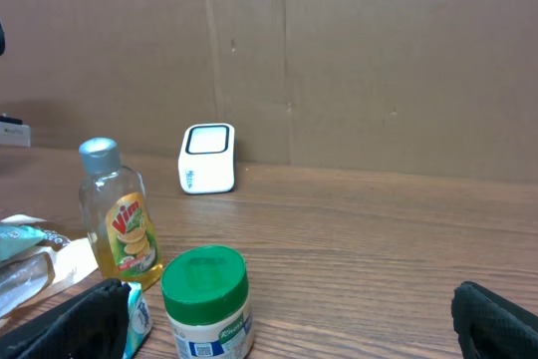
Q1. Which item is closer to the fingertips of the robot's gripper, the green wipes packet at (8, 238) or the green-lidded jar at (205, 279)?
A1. the green-lidded jar

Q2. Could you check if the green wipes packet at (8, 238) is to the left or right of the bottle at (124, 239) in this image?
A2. left

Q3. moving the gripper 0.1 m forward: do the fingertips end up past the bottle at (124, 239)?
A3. no

